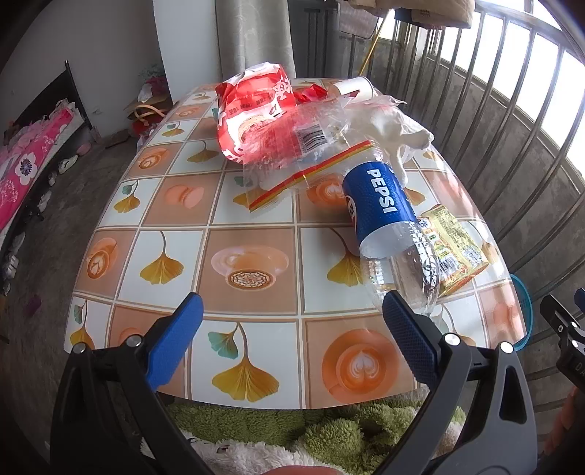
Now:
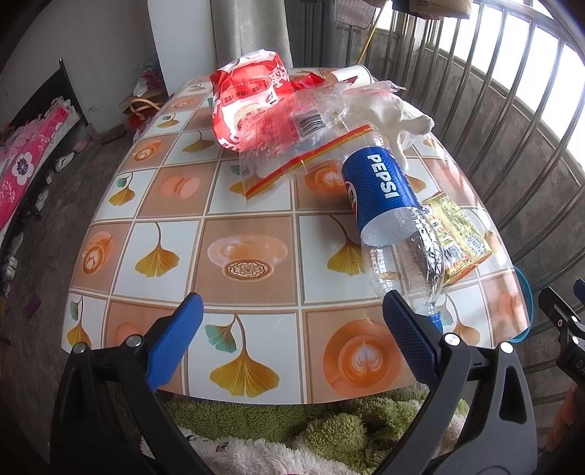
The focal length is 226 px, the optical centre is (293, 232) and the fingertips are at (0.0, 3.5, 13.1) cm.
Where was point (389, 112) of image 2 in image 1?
[390, 126]
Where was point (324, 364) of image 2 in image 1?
[323, 371]
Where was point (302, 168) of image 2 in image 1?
[304, 183]
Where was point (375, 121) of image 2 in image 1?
[376, 135]
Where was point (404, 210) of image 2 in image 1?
[401, 224]
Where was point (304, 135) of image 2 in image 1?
[306, 150]
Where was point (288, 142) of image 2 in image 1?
[291, 157]
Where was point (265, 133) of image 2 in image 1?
[269, 147]
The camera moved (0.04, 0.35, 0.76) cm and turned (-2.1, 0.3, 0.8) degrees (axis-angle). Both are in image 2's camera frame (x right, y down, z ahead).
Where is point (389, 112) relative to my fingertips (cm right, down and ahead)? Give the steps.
Same point in image 1: (390, 126)
Lens distortion: too large to triangulate
Depth by eye ≈ 23.0 cm
Right of the camera ≈ 11.8 cm
Down from the camera ≈ -14.8 cm
From the fingertips = (right, down, depth) - fingertips = (11.8, -14.8, 23.0) - (0.0, 3.5, 13.1) = (11.8, -18.3, 9.9) cm
Between the fingers? no
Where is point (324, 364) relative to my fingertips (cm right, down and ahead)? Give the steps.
Same point in image 1: (323, 371)
Lens distortion: too large to triangulate
Depth by eye ≈ 15.1 cm
Right of the camera ≈ 2.4 cm
Down from the camera ≈ 10.1 cm
From the fingertips = (right, down, depth) - fingertips = (2.4, 10.1, 15.1) - (0.0, 3.5, 13.1) = (2.4, 6.6, 2.0) cm
Between the fingers? no
